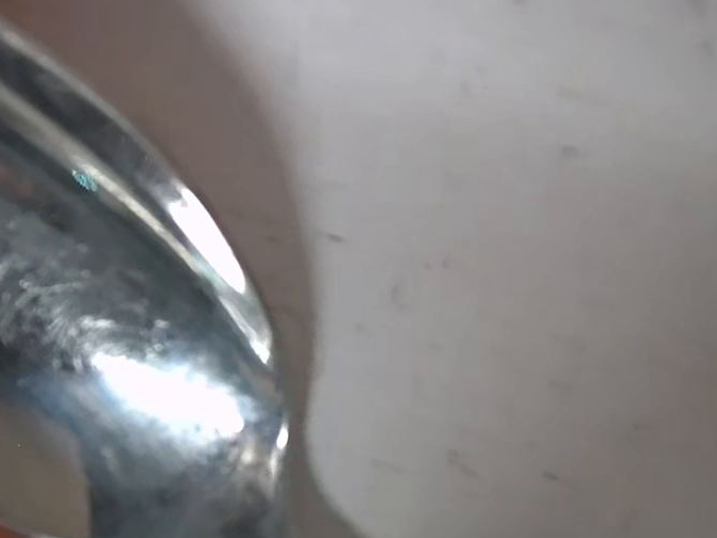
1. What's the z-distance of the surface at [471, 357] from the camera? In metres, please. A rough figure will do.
0.08
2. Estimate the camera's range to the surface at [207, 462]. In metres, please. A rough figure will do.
0.08
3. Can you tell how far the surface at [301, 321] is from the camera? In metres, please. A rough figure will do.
0.08
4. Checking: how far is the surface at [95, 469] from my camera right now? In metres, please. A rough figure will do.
0.07
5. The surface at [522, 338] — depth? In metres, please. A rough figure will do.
0.08
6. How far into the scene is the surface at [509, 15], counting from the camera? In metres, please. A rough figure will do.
0.07
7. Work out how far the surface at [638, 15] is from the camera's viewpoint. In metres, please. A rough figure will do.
0.07
